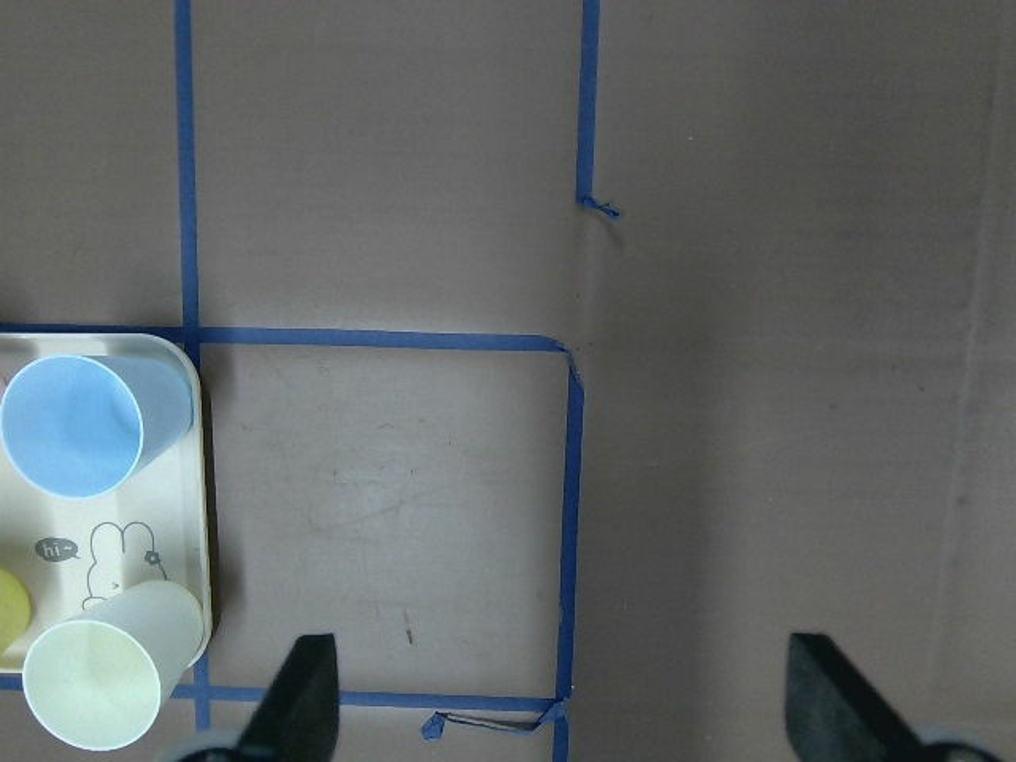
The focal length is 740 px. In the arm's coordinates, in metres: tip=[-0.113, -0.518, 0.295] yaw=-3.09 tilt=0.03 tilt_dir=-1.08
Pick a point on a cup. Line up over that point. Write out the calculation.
Cup: pixel (100, 675)
Going straight down, the gripper lands at: (542, 434)
Gap right in the picture ~ -0.277 m
Gap up in the picture ~ -0.141 m
Picture right, in the arm's axes = (cos(yaw), sin(yaw)) = (cos(-3.09), sin(-3.09)) = (-0.999, -0.052)
Picture up, in the arm's axes = (-sin(yaw), cos(yaw)) = (0.052, -0.999)
Move = gap right * picture right + gap up * picture up = -0.277 * (-0.999, -0.052) + (-0.141) * (0.052, -0.999) = (0.269, 0.155) m
Goal = tip + move = (-0.113, -0.518) + (0.269, 0.155) = (0.156, -0.363) m
Length of the move = sqrt(0.269**2 + 0.155**2) = 0.310 m
Lined up already (within 0.02 m)? 0.310 >= 0.02, so no
